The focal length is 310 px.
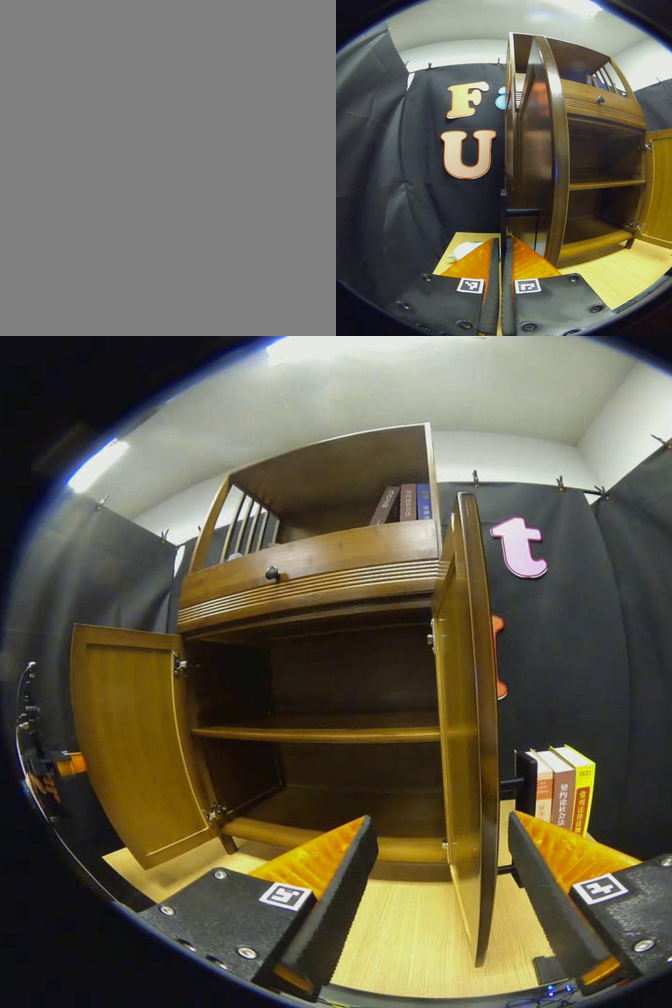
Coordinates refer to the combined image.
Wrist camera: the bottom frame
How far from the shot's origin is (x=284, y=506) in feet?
3.110

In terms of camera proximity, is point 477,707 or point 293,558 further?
point 293,558

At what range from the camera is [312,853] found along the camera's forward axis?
113 millimetres

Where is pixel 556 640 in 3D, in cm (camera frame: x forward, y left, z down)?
(77.5, -70.4, -13.0)

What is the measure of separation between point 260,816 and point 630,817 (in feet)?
4.098

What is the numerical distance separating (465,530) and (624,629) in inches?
41.15

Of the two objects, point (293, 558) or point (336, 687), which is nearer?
point (293, 558)

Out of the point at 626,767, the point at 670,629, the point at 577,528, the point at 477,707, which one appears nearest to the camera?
the point at 477,707

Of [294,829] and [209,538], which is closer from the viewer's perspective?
[294,829]

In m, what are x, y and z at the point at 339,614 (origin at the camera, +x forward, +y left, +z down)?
(0.489, -0.002, -0.107)

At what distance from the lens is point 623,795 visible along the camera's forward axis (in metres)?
0.603

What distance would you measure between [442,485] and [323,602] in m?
1.004

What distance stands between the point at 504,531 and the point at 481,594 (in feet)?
3.418

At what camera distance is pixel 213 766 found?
2.277 feet

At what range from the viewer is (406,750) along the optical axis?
2.721ft

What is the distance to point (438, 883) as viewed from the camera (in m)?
0.459

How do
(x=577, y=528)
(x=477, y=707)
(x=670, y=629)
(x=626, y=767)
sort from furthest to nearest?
1. (x=577, y=528)
2. (x=626, y=767)
3. (x=670, y=629)
4. (x=477, y=707)

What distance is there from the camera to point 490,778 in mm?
132

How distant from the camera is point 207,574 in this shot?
2.030 feet

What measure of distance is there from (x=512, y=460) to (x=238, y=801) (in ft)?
6.160

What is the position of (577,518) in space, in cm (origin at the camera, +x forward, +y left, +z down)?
(74.6, -87.6, -73.6)

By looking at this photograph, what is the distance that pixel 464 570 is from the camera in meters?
0.148

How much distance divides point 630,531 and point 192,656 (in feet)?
4.793
